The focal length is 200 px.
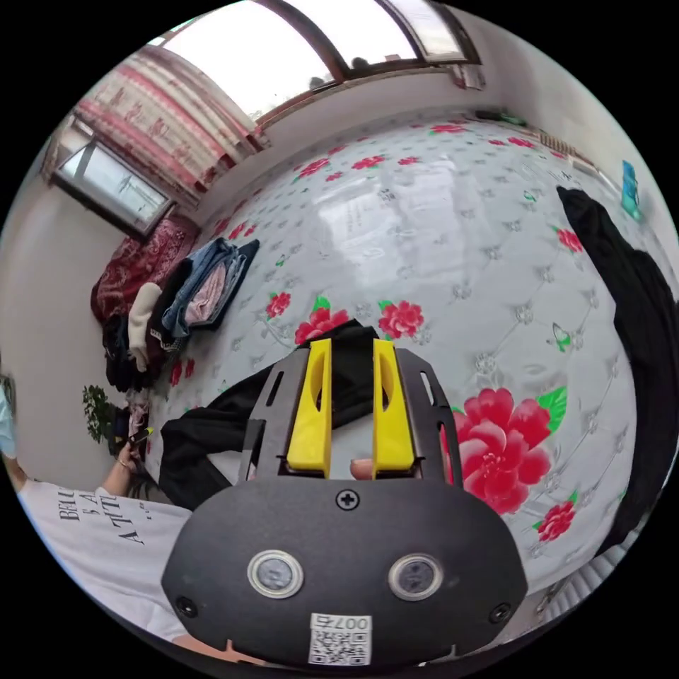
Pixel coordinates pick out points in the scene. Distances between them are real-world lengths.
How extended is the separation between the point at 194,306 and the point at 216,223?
1.251 metres

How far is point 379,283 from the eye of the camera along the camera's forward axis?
396 millimetres

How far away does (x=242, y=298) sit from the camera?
1.989ft

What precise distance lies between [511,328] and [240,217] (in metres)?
1.390

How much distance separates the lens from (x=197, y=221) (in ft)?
4.468

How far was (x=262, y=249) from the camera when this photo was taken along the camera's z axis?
666 mm

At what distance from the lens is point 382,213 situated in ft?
1.536

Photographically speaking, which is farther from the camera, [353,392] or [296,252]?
[296,252]

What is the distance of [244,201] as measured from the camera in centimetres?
109.7

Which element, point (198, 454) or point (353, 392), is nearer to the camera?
point (353, 392)

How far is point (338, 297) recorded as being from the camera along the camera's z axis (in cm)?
42.9

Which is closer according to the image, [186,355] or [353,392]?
[353,392]

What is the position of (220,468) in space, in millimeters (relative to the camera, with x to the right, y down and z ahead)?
(-321, 327, 415)

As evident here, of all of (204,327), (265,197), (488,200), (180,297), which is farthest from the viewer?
(265,197)

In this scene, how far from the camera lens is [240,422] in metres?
0.408

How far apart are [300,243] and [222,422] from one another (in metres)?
0.557

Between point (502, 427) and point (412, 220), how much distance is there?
47.9 cm

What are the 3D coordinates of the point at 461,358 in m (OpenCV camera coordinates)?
(0.194, 0.020, 0.284)

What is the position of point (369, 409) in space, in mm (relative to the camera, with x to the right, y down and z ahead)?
(48, 104, 317)

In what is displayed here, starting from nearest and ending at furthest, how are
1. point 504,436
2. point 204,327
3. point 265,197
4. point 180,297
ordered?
point 504,436
point 180,297
point 204,327
point 265,197

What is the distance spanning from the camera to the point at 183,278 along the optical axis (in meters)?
0.489

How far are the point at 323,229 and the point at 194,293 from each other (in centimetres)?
44.3

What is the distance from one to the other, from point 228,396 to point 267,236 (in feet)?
2.018
